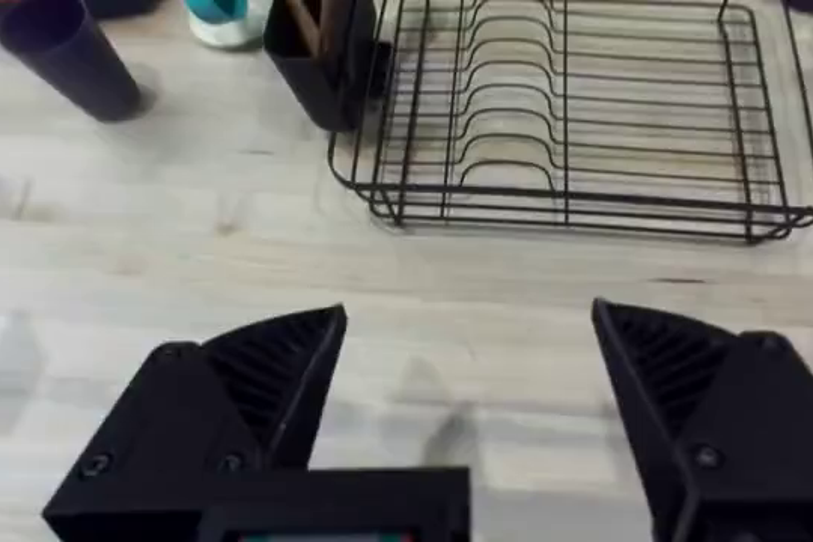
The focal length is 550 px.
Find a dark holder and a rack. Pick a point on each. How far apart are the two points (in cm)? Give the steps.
Dark holder: pixel (51, 35), depth: about 50.5 cm
Rack: pixel (572, 113), depth: about 54.2 cm
Offset in the image plane: about 49.0 cm
Depth offset = 54.2 - 50.5 = 3.7 cm
Straight-line distance = sqrt(offset in the image plane^2 + depth offset^2) = sqrt(49.0^2 + 3.7^2) = 49.1 cm
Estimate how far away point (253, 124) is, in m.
0.547
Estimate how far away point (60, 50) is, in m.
0.458
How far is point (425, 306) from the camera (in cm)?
47.2
